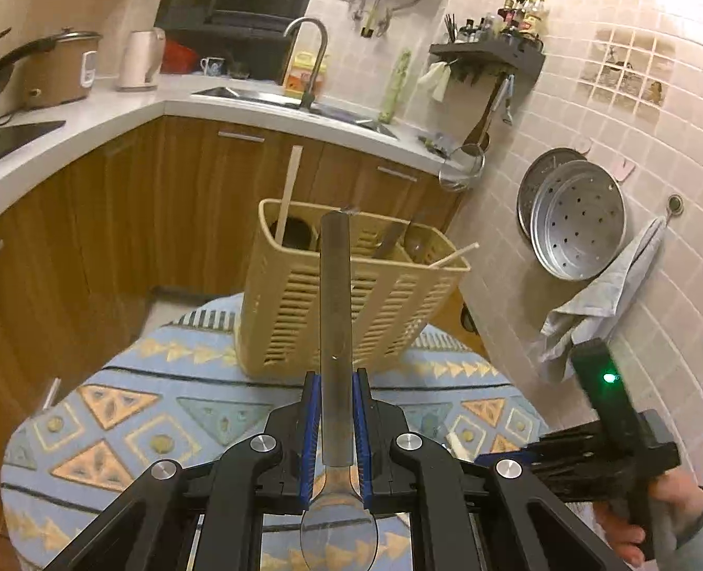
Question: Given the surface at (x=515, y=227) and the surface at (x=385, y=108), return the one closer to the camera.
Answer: The surface at (x=515, y=227).

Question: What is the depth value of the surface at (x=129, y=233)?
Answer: ~31 inches.

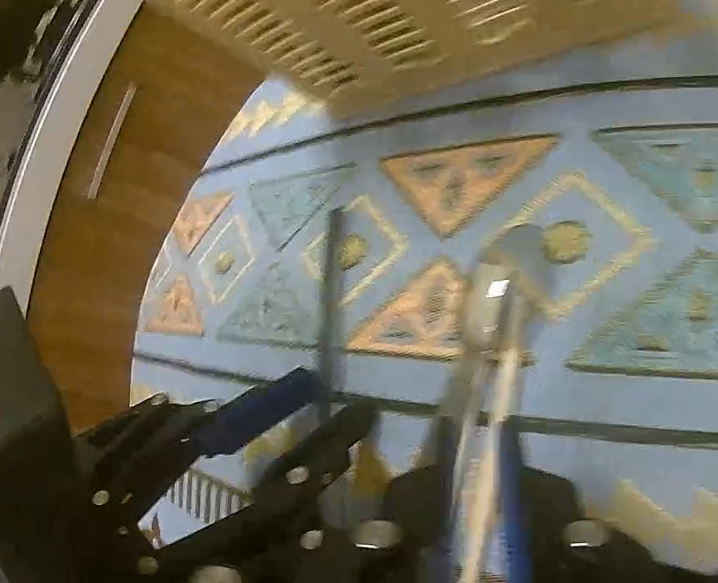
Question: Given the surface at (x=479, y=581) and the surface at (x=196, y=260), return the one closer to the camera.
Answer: The surface at (x=479, y=581).

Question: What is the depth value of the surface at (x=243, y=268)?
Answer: ~11 inches.

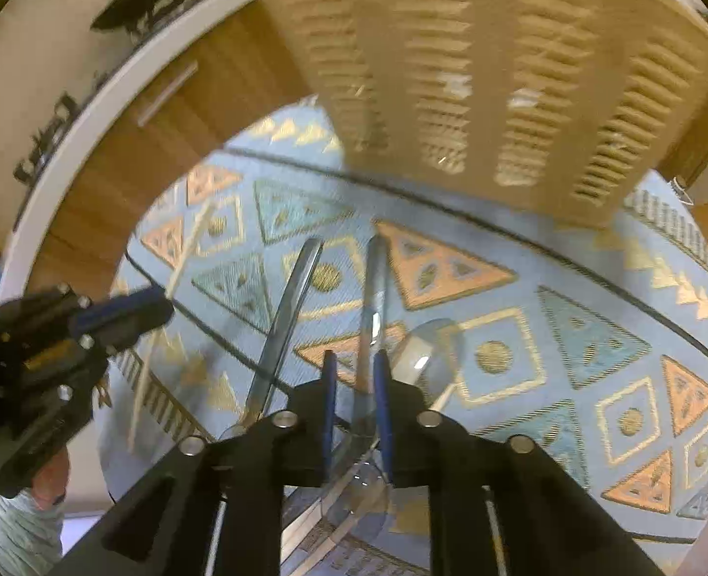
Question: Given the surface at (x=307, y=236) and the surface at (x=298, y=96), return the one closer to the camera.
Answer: The surface at (x=307, y=236).

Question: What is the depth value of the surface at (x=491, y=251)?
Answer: ~6 inches.

